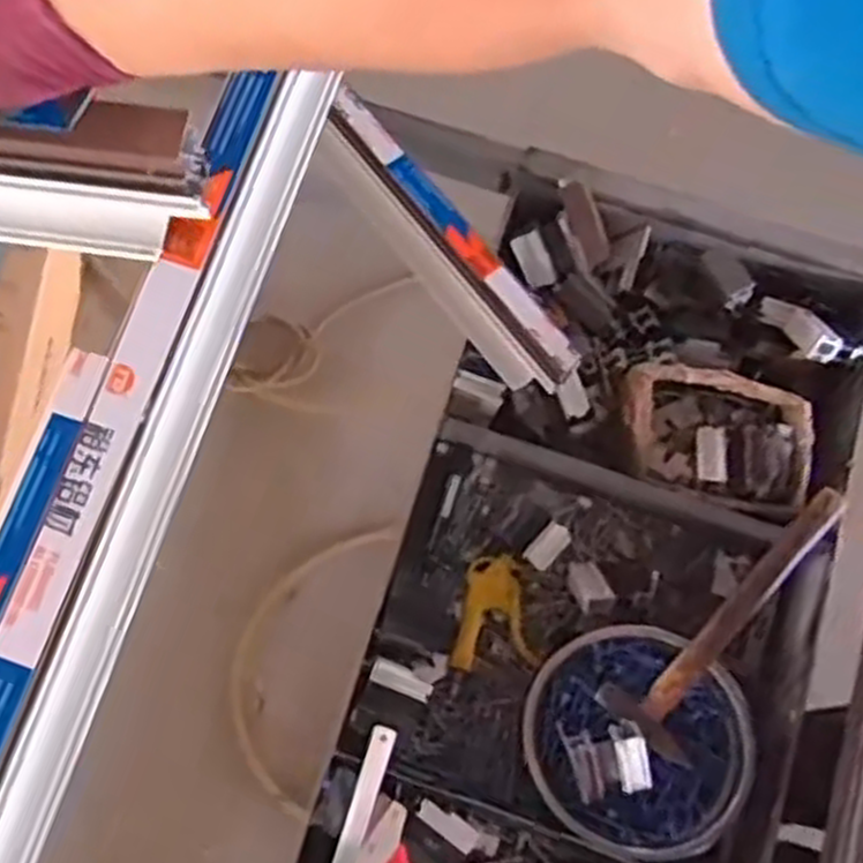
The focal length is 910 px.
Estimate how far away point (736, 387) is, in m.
0.893
